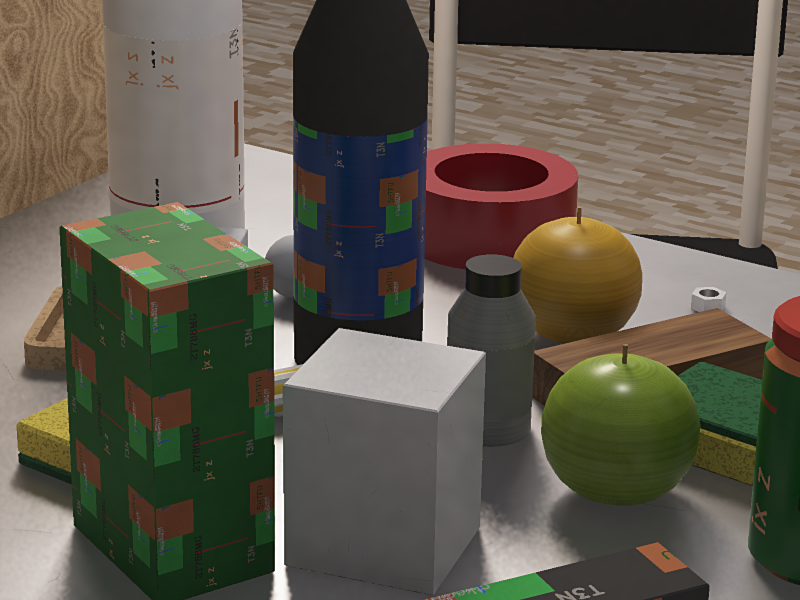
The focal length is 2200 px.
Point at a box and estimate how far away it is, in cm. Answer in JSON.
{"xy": [170, 398], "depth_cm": 99.9}
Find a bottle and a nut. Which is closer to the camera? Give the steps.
Bottle: pixel (504, 340), depth ≈ 117.2 cm
Nut: pixel (708, 299), depth ≈ 136.3 cm
Depths: 117.2 < 136.3
Answer: bottle
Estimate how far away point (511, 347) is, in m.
1.175
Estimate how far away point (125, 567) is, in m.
1.061
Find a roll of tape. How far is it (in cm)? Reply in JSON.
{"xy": [488, 213], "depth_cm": 141.1}
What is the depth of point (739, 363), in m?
1.257
